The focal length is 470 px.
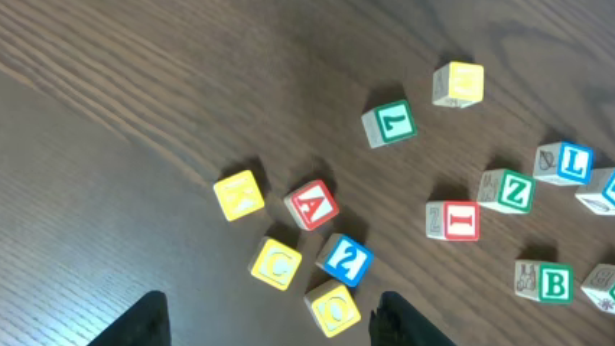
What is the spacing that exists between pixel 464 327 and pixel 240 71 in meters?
0.287

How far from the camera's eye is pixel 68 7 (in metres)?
0.360

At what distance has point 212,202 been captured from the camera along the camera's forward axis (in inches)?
14.72

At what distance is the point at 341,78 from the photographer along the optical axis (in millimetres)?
405

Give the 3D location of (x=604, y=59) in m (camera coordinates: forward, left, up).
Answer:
(0.461, -0.279, 0.108)

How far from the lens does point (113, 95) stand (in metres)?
0.363

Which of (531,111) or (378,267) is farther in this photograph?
(531,111)

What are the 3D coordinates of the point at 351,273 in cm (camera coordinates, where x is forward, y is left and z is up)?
(36.4, -3.2, -7.6)

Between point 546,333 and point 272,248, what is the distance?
0.258 m

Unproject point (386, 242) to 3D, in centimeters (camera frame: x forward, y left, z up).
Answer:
(40.3, -6.5, -5.8)

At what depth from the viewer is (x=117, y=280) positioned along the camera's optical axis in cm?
35.5

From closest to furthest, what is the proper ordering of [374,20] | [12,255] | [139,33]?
[12,255] < [139,33] < [374,20]

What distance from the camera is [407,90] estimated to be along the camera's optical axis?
417mm

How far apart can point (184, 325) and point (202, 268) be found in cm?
4.5

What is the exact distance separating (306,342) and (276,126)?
0.580ft

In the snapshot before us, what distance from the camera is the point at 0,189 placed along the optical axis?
340 millimetres

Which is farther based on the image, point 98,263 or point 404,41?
point 404,41

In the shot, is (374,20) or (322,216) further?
(374,20)

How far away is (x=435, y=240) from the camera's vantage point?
1.351 ft

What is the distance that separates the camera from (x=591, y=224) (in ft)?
1.460

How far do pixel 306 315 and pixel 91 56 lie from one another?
0.272m

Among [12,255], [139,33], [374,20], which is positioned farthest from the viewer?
[374,20]

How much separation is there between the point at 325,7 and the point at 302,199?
172 millimetres
